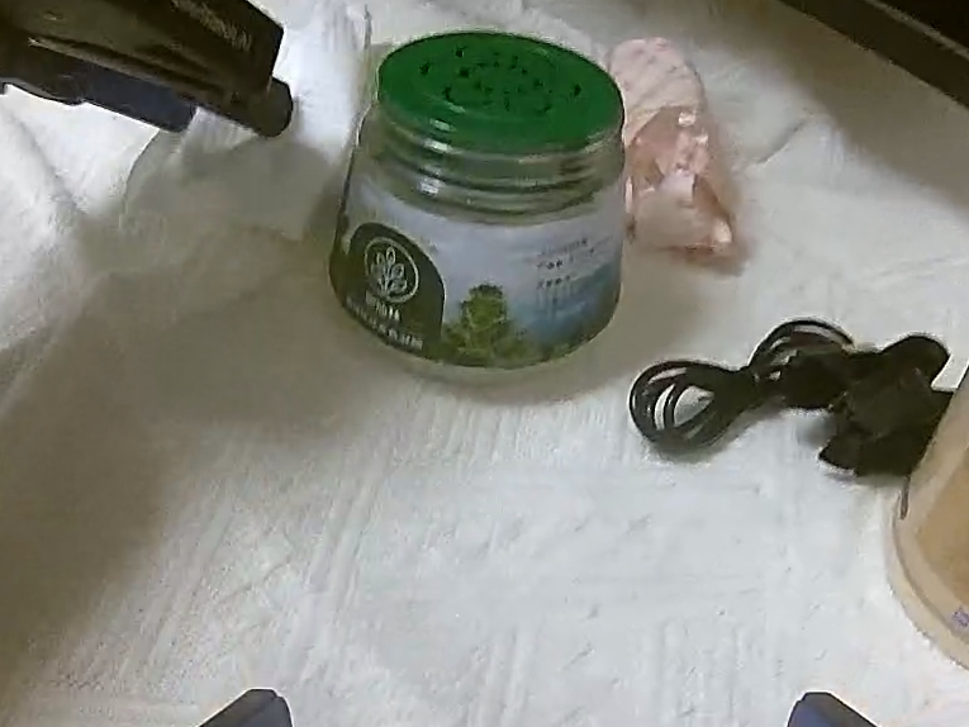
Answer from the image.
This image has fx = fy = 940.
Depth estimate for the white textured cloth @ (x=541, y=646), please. 21.1 cm
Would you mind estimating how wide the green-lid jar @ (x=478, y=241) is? 7.4 cm
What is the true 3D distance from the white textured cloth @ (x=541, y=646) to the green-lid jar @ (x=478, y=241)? 9.7 cm
